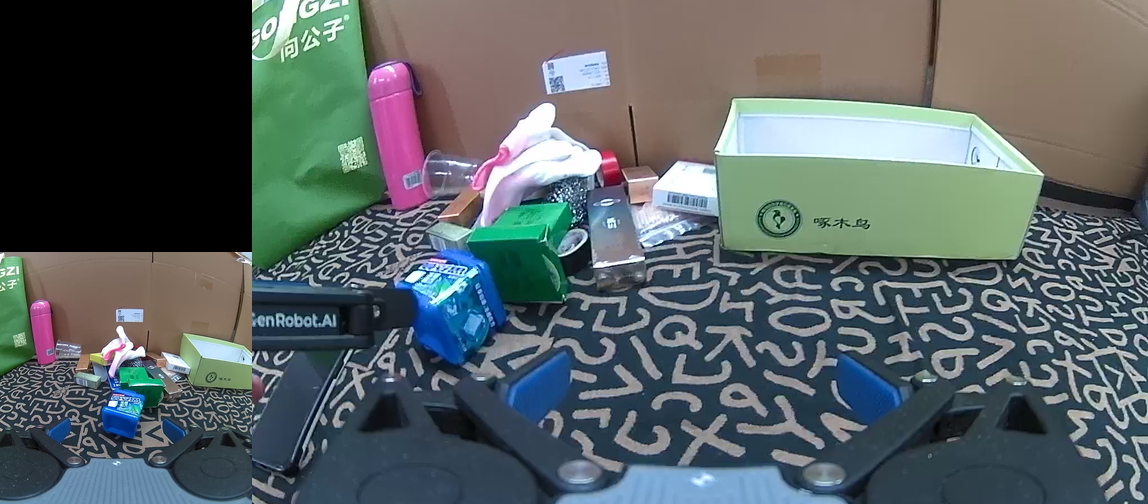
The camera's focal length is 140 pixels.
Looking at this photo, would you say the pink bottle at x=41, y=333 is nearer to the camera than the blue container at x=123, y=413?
No

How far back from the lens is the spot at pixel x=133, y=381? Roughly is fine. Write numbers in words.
Ten inches

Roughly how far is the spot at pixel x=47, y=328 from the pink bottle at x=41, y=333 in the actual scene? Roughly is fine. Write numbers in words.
One inch

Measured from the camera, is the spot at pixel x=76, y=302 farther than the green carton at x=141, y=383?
Yes

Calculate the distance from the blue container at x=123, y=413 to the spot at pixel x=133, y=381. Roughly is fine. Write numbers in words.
Three inches

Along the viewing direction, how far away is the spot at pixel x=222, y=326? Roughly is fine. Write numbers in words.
Sixteen inches

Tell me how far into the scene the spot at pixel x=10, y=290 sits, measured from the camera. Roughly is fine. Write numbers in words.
Ten inches

